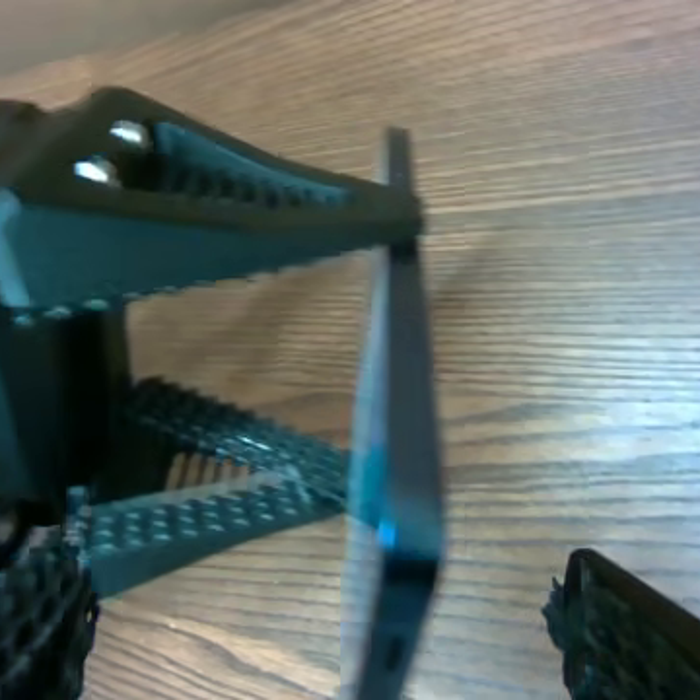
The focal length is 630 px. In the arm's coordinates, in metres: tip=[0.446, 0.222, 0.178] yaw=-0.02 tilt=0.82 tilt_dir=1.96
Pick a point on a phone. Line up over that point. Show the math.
Phone: at (399, 463)
Going straight down, the gripper lands at: (515, 558)
Error right in the picture ≈ 0.016 m (as if seen from straight overhead; perspective puts the point's pixel left of the landing spot)
Error up in the picture ≈ 0.014 m
Picture right, in the arm's axes = (cos(yaw), sin(yaw)) = (cos(-0.02), sin(-0.02)) = (1.000, -0.020)
Picture up, in the arm's axes = (-sin(yaw), cos(yaw)) = (0.020, 1.000)
Move = error right × picture right + error up × picture up = 0.016 × (1.000, -0.020) + 0.014 × (0.020, 1.000) = (0.016, 0.014) m
Target = tip + move = (0.446, 0.222) + (0.016, 0.014) = (0.462, 0.236) m
Distance to move = √(0.016² + 0.014²) = 0.021 m
Lined up to begin with (within 0.02 m)? 0.021 ≥ 0.02, so no
